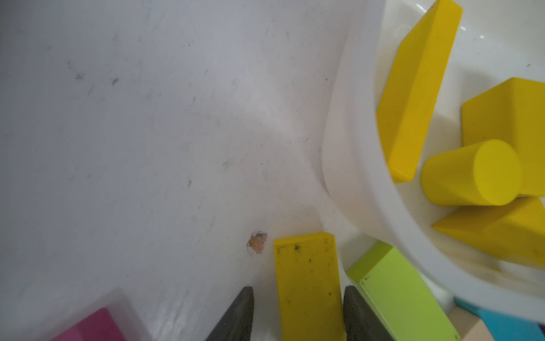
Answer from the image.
hmm, the pink block at x=97, y=327... left of my hand or right?
left
Relative to the gripper's current aim, how far over and up or down is the scuffed yellow block at x=504, y=114? Give it in cm.
right 12.1 centimetres, then up 7.2 centimetres
